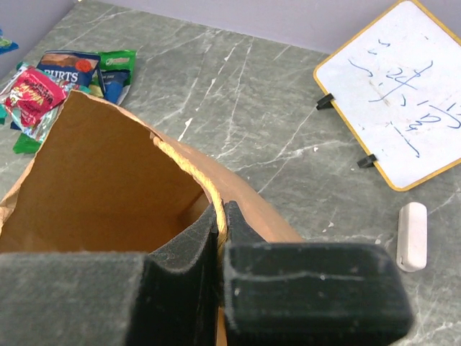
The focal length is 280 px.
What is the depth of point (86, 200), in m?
0.300
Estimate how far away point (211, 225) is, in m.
0.111
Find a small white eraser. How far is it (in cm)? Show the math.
Position in the image: (412, 237)
Edges: (411, 202), (411, 271)
Size in the image = 271 − 202 = 69 px
Actual size ≈ 10.4 cm
Depth = focal length × actual size / size in the image = 280 × 10.4 / 69 = 42.2 cm
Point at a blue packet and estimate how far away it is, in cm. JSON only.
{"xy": [114, 78], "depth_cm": 61.6}
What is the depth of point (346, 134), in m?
0.551
